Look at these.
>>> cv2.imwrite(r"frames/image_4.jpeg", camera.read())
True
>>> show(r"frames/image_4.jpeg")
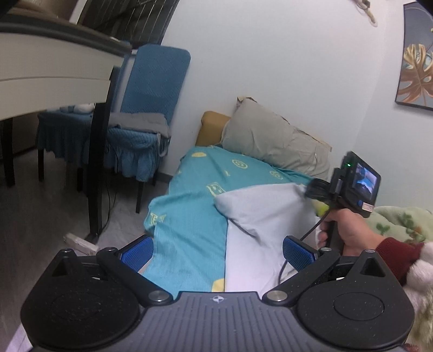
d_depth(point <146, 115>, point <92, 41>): 31in
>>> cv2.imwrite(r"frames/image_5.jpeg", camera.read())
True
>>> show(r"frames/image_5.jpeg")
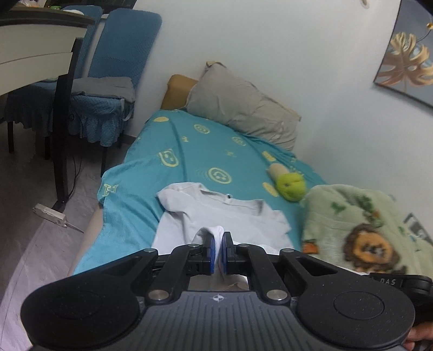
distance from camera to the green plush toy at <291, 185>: 28in
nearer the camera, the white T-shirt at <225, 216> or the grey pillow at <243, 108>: the white T-shirt
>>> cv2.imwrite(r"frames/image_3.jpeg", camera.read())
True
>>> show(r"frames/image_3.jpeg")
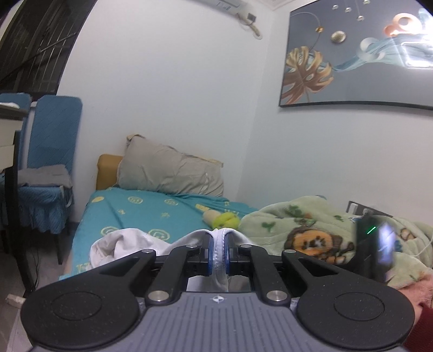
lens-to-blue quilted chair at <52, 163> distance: 37in
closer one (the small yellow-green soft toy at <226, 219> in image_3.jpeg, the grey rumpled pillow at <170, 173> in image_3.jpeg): the small yellow-green soft toy
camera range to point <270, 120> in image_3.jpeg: 56in
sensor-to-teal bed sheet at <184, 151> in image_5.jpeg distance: 26in
